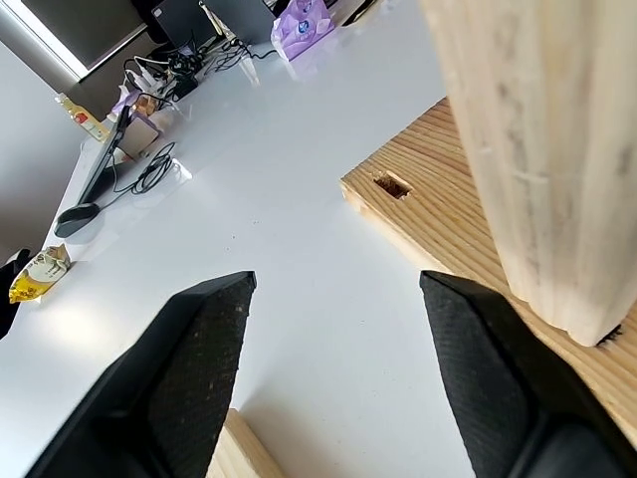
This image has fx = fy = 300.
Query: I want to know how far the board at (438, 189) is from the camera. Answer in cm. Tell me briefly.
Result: Looking through the camera, the board at (438, 189) is about 19.8 cm away.
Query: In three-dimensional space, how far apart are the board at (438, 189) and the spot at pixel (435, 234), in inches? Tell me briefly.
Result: distance from the board at (438, 189) to the spot at pixel (435, 234) is roughly 1.5 in
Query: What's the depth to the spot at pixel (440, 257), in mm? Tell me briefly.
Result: From the lens, the spot at pixel (440, 257) is about 167 mm away.
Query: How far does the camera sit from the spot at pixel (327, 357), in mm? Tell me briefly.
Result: The camera sees the spot at pixel (327, 357) at a depth of 191 mm.
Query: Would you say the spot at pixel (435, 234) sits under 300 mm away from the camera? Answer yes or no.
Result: Yes.
